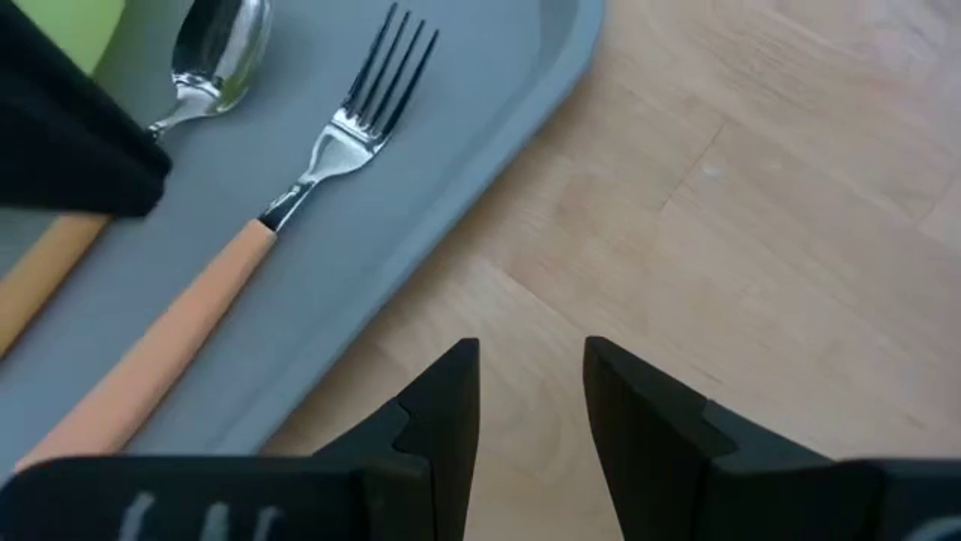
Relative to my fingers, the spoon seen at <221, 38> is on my left.
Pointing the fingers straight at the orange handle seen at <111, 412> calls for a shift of 13.4 centimetres to the left and 4.4 centimetres down.
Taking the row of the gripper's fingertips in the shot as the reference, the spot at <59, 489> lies below it.
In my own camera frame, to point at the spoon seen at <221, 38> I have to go up.
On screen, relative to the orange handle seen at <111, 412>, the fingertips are higher.
